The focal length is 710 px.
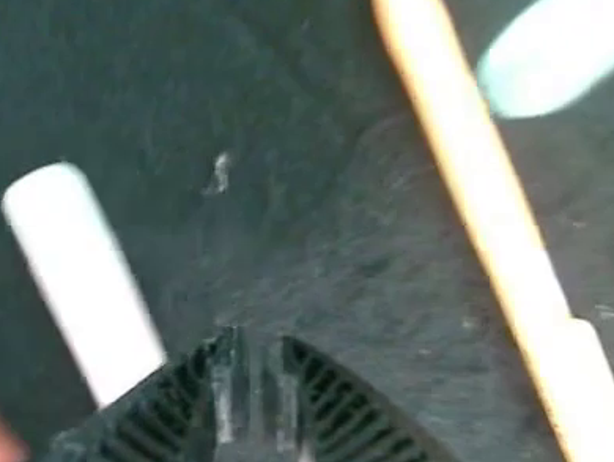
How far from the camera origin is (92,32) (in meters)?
0.148

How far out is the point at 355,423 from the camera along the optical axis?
0.354 feet

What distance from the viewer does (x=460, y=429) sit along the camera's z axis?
163mm

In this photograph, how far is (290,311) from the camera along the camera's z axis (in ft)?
0.514

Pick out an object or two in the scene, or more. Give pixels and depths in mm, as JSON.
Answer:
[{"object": "white pen", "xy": [84, 284], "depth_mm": 152}, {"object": "orange pen", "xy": [510, 235], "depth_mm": 159}]

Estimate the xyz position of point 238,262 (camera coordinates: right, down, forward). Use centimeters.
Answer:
(-1.5, 0.7, 15.5)

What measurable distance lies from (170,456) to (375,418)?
31 millimetres

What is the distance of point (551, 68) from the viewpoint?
0.161 metres

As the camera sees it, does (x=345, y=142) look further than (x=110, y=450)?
Yes

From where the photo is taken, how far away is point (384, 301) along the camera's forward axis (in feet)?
0.523

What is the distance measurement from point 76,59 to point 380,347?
90mm

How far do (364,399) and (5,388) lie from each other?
0.083 m

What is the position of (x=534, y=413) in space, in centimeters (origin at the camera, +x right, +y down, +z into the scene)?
(5.3, 4.3, 16.5)

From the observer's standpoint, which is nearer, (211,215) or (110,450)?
(110,450)

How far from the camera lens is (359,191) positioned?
0.157 meters

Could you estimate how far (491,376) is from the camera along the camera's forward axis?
16.3 cm

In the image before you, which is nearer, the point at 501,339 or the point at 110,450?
the point at 110,450
